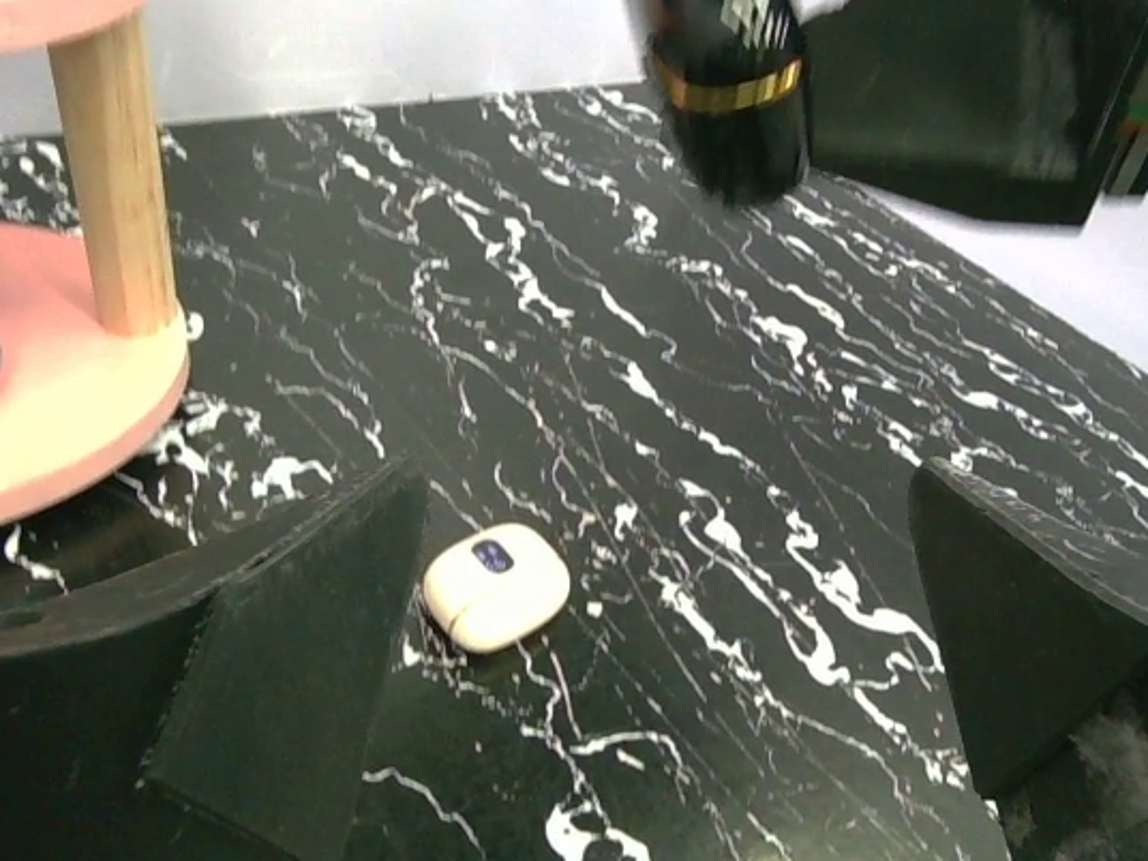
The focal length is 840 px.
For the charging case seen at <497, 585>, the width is 2 in.
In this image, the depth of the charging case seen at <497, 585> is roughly 12 in.
